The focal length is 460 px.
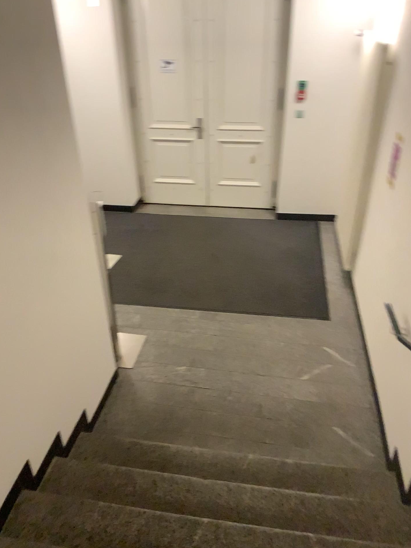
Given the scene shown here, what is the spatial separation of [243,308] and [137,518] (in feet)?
7.62

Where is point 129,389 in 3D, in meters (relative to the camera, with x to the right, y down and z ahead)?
(-0.57, 0.85, 3.40)

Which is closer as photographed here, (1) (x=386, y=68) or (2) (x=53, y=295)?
(2) (x=53, y=295)

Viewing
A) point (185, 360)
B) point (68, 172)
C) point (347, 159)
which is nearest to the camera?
point (68, 172)

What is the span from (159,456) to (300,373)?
1.32 meters

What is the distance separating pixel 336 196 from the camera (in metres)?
4.33

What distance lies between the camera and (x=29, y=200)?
2.14 m

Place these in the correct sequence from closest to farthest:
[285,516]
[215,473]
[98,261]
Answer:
[285,516] → [215,473] → [98,261]

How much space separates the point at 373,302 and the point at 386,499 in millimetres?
1196

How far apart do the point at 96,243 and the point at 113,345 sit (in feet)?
3.00

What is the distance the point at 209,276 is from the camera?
4.72 m

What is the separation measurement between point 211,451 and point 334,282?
237cm

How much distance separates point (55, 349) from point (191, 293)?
2073 mm

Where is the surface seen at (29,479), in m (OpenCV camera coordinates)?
(-0.88, 1.03, 2.31)

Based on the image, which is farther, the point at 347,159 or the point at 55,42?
the point at 347,159

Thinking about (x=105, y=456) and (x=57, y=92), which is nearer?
(x=57, y=92)

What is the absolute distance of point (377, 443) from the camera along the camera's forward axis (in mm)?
2880

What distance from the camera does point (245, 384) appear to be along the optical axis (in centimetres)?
345

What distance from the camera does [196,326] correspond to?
4045 millimetres

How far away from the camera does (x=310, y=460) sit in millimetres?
2791

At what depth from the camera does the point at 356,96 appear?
365 centimetres

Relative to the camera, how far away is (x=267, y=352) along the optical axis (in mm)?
3750

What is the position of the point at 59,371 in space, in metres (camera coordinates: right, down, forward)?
(-0.82, 0.55, 2.58)
